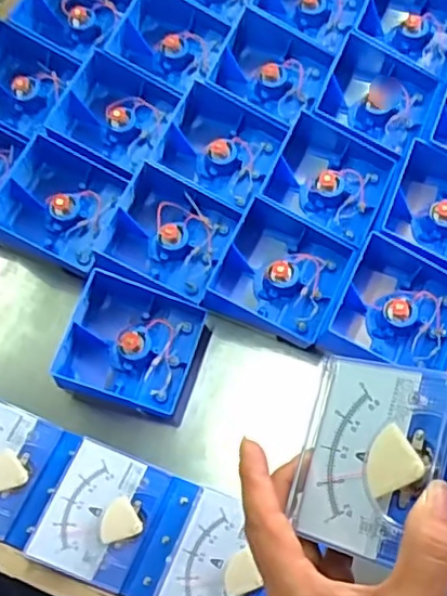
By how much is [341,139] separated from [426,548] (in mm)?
402

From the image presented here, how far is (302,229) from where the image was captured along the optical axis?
543 millimetres

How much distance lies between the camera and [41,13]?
2.211 feet

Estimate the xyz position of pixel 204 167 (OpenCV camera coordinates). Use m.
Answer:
(-0.014, -0.112, 0.593)

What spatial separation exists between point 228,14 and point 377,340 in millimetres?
360

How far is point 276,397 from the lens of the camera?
1.739 ft

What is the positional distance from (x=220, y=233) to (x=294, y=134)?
4.39 inches

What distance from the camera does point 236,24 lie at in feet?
2.06

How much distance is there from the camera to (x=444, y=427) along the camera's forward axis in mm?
270

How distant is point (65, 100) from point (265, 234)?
8.79 inches

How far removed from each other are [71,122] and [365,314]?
1.075ft

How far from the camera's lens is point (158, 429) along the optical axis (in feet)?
1.71

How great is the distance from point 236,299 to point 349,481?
27.1 cm

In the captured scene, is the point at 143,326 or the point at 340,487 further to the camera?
the point at 143,326

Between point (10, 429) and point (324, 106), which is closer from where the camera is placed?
point (10, 429)

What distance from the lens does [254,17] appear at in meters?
0.62

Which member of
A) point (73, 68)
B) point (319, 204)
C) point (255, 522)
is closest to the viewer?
point (255, 522)

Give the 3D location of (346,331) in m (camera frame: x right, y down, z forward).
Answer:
(0.100, 0.027, 0.509)

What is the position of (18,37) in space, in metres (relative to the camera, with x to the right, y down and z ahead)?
(-0.178, -0.228, 0.641)

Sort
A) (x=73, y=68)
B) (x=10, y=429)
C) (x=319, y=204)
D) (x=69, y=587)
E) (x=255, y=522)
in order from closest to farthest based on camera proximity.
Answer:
(x=255, y=522), (x=69, y=587), (x=10, y=429), (x=319, y=204), (x=73, y=68)

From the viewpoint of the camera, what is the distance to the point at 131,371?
20.42 inches

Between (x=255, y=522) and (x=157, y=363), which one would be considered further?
(x=157, y=363)

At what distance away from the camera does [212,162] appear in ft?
1.91
